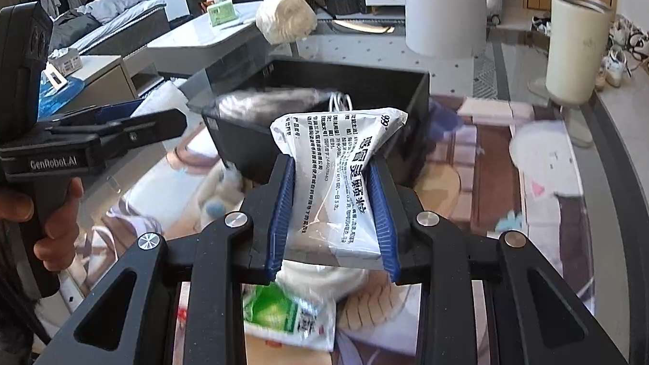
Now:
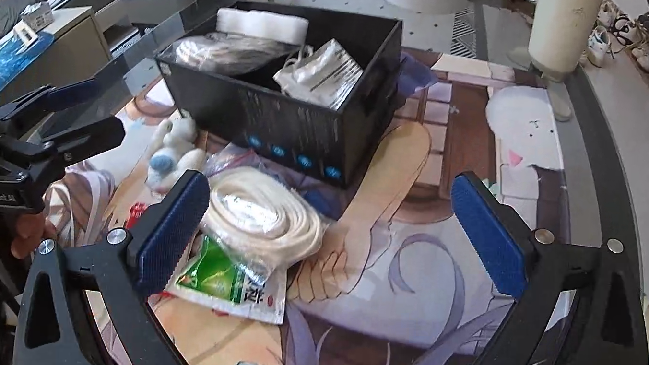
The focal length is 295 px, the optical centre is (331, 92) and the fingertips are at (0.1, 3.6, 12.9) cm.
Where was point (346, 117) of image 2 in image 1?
[390, 161]
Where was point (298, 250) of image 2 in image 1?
[346, 285]
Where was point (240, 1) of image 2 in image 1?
[274, 58]
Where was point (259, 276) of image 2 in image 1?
[312, 306]
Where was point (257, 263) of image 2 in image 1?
[311, 295]
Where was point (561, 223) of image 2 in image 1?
[582, 243]
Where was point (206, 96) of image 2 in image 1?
[250, 148]
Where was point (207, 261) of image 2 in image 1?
[262, 298]
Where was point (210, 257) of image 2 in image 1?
[265, 295]
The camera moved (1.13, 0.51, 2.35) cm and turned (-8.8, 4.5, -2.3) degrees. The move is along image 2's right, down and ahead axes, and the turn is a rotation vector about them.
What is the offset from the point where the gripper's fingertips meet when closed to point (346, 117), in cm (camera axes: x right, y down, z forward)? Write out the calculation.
Match in image 1: (390, 161)
Lens distortion: too large to triangulate
Depth ≈ 15.8 cm
Right of the camera = (x - centre x) * depth / focal length = (346 - 331) * 15.8 / 295 = 0.8 cm
Down from the camera = (y - centre y) * depth / focal length = (117 - 92) * 15.8 / 295 = 1.3 cm
From the fingertips = (right, down, depth) - fingertips = (0.8, 1.3, 15.8) - (0.1, 3.6, 12.9) = (0.7, -2.3, 2.9) cm
Is that point where the fingertips would close? no
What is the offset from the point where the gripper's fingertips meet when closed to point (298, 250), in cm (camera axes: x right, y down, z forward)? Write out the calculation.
Match in image 1: (346, 285)
Lens distortion: too large to triangulate
Depth ≈ 14.0 cm
Right of the camera ≈ -1.7 cm
Down from the camera ≈ 8.4 cm
From the fingertips = (right, down, depth) - fingertips = (-1.7, 8.4, 14.0) - (0.1, 3.6, 12.9) = (-1.8, 4.8, 1.1) cm
Is that point where the fingertips would close? no
